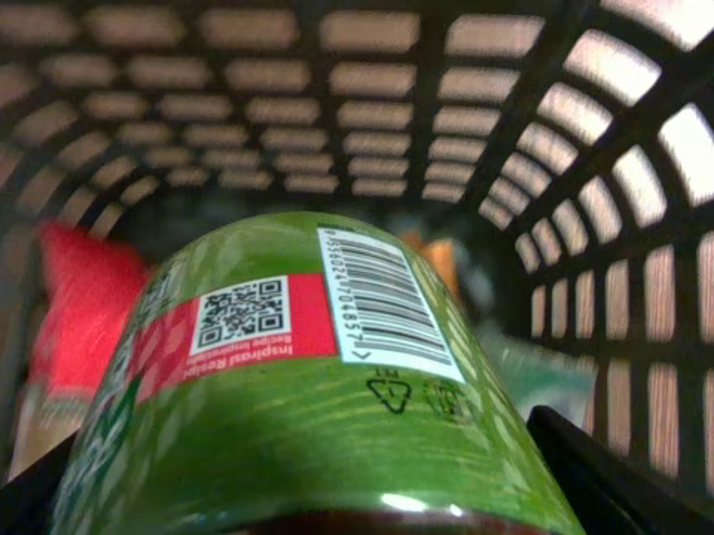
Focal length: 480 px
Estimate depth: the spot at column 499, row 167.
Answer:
around 0.209 metres
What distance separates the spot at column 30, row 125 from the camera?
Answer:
around 0.195 metres
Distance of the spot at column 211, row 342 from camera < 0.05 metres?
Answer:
no
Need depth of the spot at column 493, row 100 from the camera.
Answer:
around 0.164 metres
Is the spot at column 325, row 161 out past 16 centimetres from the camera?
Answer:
yes
